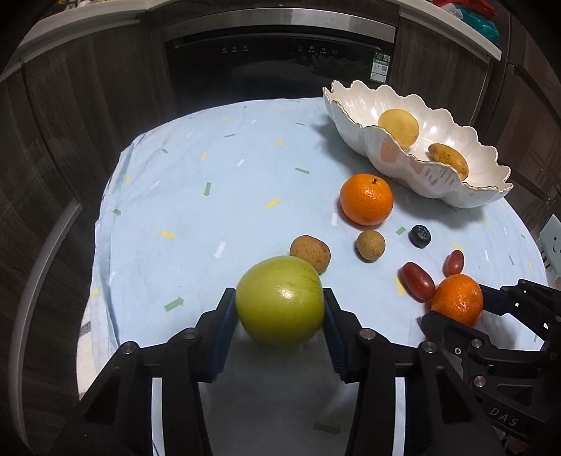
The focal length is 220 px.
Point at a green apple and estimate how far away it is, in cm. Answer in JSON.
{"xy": [279, 296], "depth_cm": 9.1}
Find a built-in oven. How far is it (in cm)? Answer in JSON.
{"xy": [256, 53], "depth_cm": 38.0}
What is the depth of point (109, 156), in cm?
35.0
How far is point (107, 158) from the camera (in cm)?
34.7
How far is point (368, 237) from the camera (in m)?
0.146
